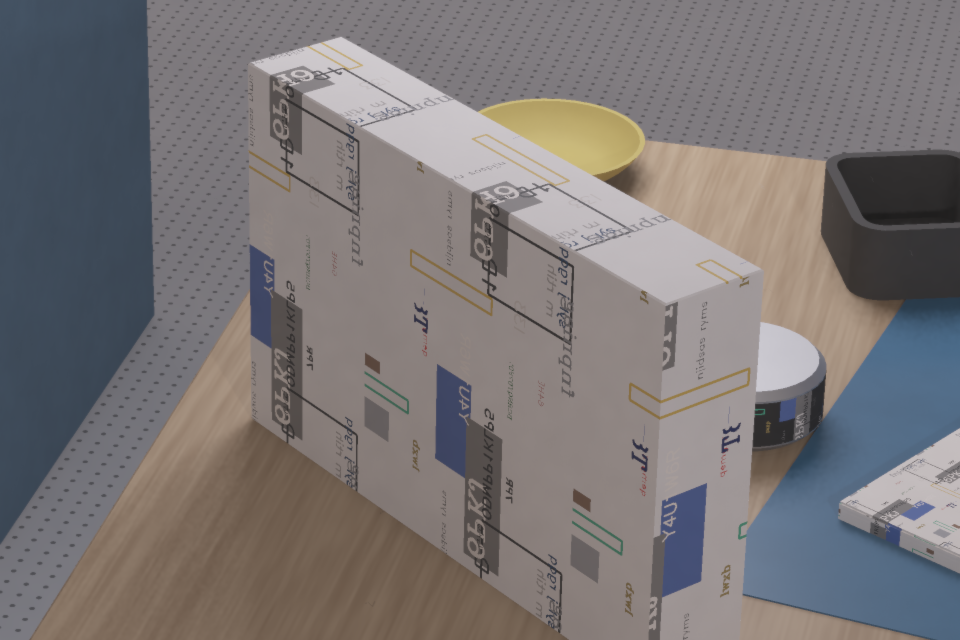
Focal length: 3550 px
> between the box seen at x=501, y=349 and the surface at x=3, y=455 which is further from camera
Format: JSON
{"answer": "surface at x=3, y=455"}
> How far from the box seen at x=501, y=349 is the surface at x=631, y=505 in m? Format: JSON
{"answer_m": 0.10}
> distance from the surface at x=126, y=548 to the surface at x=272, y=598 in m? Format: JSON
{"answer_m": 0.08}
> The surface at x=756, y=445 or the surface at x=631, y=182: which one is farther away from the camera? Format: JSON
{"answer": "surface at x=631, y=182"}
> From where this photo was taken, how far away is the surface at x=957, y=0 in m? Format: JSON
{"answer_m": 4.74}
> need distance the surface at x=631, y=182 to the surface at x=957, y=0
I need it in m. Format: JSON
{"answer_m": 2.73}
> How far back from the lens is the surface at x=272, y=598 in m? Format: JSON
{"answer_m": 1.68}
